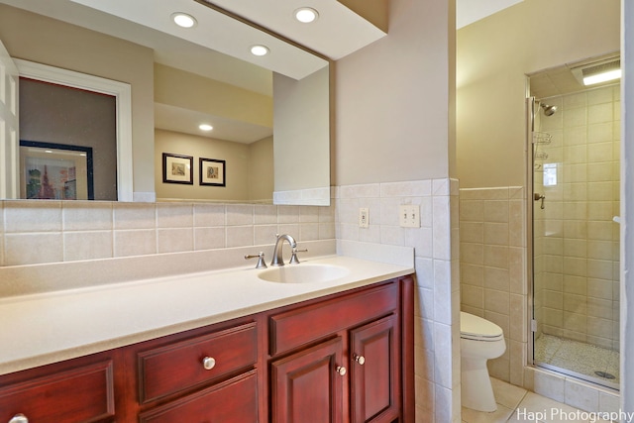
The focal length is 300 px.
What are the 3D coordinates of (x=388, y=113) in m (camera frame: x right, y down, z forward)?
(0.37, -0.51, 1.57)

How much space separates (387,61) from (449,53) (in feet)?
1.06

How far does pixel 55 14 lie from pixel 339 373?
1.70m

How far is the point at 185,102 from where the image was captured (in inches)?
54.9

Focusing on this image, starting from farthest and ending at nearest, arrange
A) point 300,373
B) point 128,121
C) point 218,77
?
point 218,77
point 128,121
point 300,373

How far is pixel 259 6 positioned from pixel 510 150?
1704 mm

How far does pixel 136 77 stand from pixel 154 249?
72cm

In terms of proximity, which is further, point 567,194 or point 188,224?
point 567,194

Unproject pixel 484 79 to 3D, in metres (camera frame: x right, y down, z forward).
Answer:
(1.15, -0.90, 2.08)

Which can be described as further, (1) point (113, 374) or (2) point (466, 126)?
(2) point (466, 126)

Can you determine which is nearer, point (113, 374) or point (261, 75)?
point (113, 374)

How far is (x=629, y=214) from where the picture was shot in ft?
0.85

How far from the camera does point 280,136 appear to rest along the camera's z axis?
1.74 m

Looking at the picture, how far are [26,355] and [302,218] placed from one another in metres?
1.25

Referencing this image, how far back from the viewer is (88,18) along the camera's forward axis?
1.17 meters

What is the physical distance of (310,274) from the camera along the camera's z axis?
5.22 feet

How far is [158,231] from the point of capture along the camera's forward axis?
1.27 metres

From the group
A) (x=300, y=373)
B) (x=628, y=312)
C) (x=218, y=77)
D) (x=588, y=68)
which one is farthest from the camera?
(x=588, y=68)

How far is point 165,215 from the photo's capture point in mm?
1292

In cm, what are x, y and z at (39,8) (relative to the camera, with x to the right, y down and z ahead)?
(-99, -73, 109)

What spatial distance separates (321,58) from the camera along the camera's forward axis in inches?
70.1

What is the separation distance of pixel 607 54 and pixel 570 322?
5.89 ft

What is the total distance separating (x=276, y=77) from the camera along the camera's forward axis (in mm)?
1693
